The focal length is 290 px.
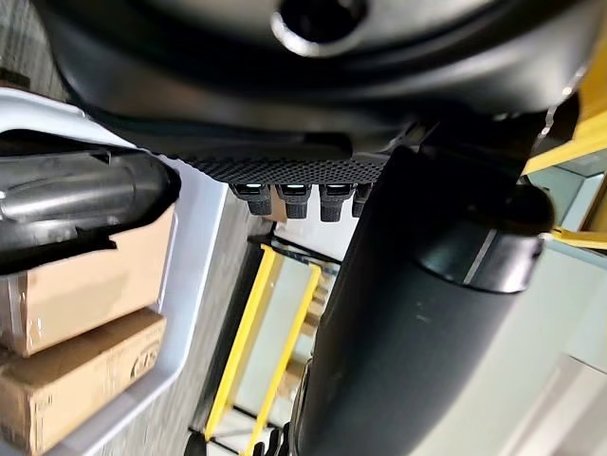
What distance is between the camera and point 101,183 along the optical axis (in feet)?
1.246

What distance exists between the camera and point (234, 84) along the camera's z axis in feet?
0.176

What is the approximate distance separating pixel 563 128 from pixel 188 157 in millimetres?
83

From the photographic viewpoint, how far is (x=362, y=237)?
65mm

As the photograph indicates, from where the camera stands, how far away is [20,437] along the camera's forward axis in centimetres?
39.9

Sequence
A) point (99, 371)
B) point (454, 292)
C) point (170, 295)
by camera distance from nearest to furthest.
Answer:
1. point (454, 292)
2. point (99, 371)
3. point (170, 295)

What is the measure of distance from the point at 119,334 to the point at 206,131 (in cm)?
59.4

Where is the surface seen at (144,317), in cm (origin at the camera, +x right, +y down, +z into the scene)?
(-34.7, 15.1, 57.4)

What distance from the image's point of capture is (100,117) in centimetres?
6.1

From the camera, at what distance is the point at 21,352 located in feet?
1.288

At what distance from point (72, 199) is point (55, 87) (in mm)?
474

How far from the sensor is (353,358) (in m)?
0.066

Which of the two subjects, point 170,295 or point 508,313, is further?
point 170,295

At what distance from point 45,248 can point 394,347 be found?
0.461 m

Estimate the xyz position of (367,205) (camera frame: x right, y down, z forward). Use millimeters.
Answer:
(11, -8, 63)

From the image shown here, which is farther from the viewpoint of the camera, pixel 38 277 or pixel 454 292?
pixel 38 277

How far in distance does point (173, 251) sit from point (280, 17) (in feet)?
2.067

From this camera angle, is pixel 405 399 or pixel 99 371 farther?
pixel 99 371

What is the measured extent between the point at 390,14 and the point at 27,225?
44.3 centimetres

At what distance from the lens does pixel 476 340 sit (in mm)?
62

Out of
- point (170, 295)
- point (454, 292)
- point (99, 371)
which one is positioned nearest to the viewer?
point (454, 292)

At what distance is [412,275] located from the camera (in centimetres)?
5.7

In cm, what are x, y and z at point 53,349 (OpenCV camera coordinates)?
(-40.8, 16.4, 43.9)
